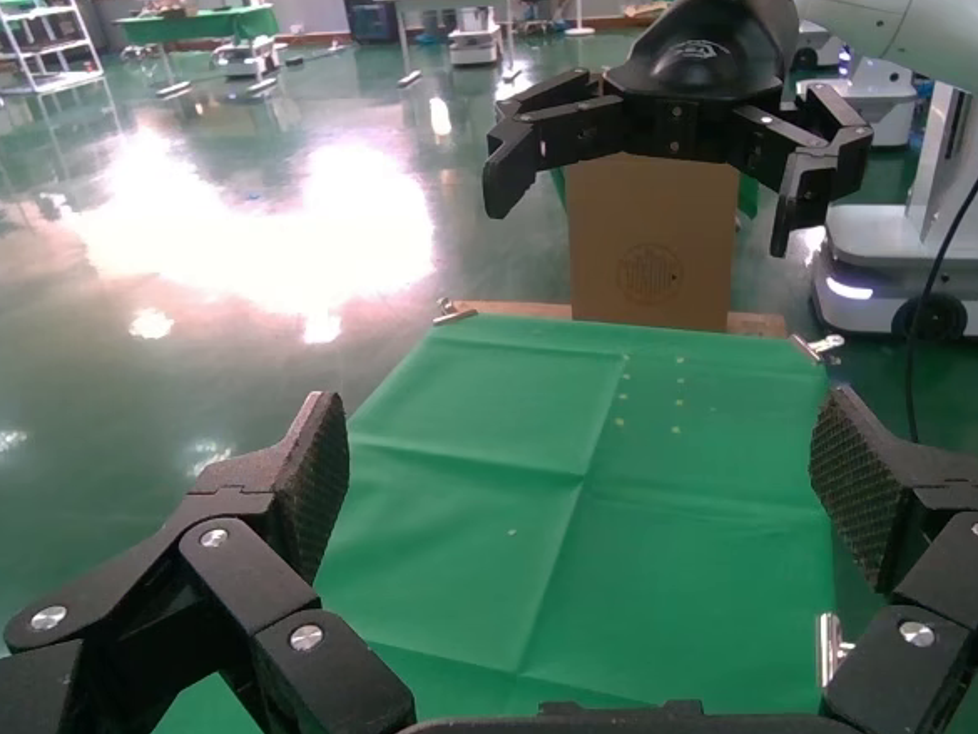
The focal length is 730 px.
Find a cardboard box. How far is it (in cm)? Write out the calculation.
Pixel: (651, 206)
Edges: (569, 234), (732, 247)
Size in pixels = √((732 - 569)² + (247 - 234)²) = 164 px
Real size ≈ 35.7 cm
Depth = focal length · real size / size in pixels = 730 · 35.7 / 164 = 158.9 cm
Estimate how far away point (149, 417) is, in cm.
204.0
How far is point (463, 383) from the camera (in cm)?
95.3
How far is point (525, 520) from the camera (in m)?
0.749
